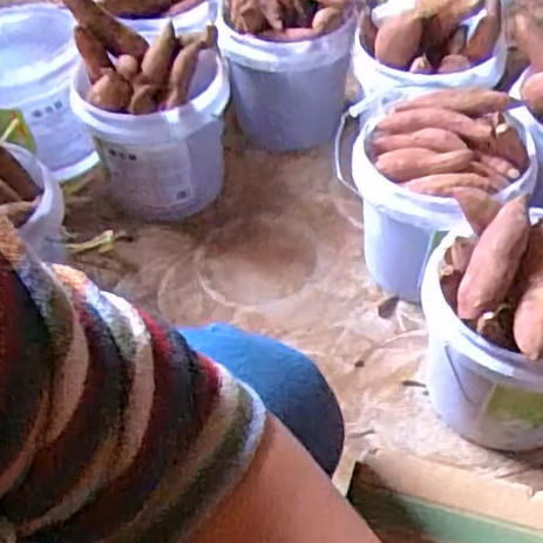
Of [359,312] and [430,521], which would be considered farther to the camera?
[359,312]

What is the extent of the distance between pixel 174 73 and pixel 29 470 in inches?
33.23

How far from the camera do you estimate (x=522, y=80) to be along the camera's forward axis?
0.952 metres

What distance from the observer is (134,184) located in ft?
3.577

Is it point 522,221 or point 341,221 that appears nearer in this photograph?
point 522,221

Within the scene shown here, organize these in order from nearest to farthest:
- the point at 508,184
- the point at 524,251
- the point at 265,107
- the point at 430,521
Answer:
the point at 430,521 → the point at 524,251 → the point at 508,184 → the point at 265,107

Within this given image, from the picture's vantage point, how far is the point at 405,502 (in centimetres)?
45.9

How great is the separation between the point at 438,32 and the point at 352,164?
10.89 inches

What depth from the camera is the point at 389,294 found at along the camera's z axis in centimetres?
97.9

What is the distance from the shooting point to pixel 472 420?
2.545 ft

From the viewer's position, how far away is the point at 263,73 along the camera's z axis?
1.126 meters

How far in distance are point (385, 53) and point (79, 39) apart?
433 mm

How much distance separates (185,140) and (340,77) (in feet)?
0.877

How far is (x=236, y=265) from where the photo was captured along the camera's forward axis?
3.362 feet

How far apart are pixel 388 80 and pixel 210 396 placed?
77.3 centimetres

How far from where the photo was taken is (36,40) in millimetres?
1124

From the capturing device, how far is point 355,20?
1.074 m

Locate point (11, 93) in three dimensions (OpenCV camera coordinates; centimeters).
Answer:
(-36.7, -25.1, 104.7)

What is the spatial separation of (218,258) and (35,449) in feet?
2.593

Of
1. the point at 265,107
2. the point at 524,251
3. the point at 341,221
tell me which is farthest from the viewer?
the point at 265,107

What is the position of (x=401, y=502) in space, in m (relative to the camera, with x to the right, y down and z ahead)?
(0.082, 0.146, 0.460)

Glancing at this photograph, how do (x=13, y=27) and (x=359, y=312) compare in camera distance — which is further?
(x=13, y=27)

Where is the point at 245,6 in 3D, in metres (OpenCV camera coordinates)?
(-0.037, -0.384, 1.080)
